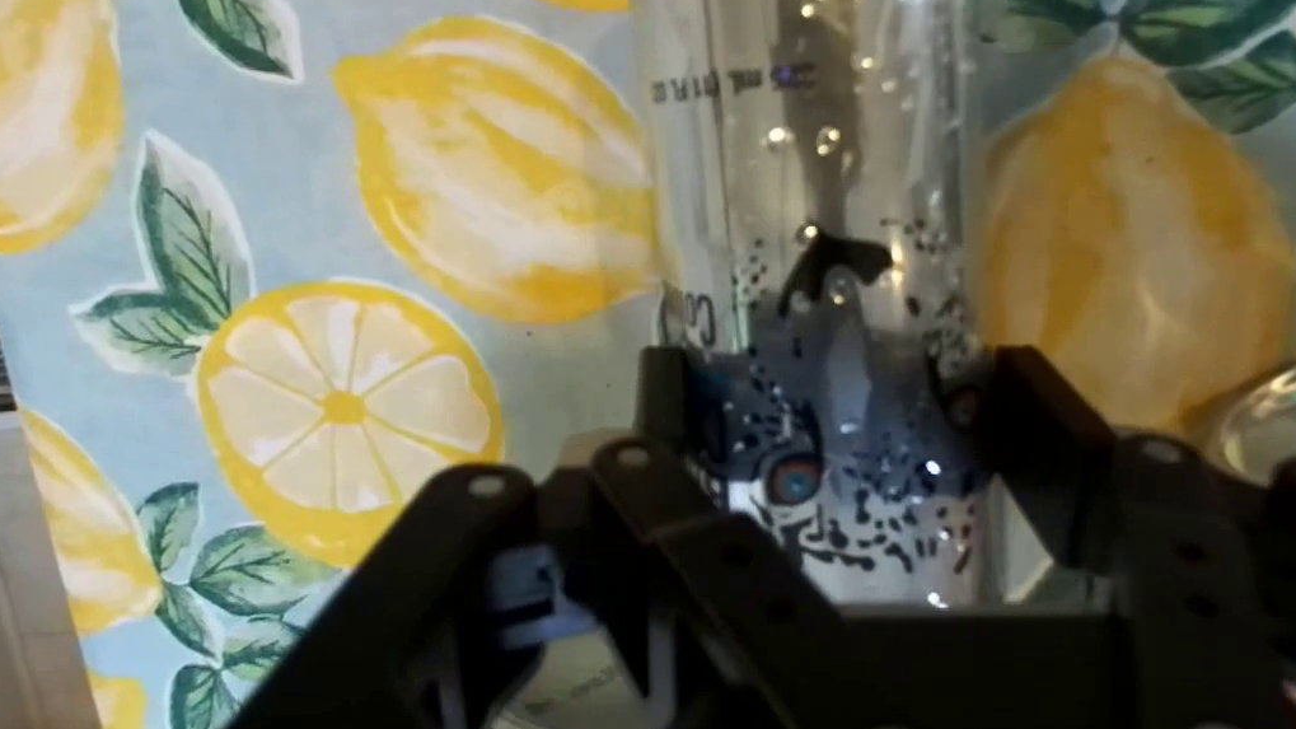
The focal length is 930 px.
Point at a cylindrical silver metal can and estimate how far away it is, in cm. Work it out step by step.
Location: (800, 4)
Edge pixels: (663, 261), (972, 245)
Size in pixels = √((972 - 663)² + (261 - 245)²) = 309 px
Real size ≈ 5.1 cm
Depth = focal length · real size / size in pixels = 930 · 5.1 / 309 = 15.3 cm
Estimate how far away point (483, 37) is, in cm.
19.9
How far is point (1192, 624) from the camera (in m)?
0.084
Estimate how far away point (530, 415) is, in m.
0.216
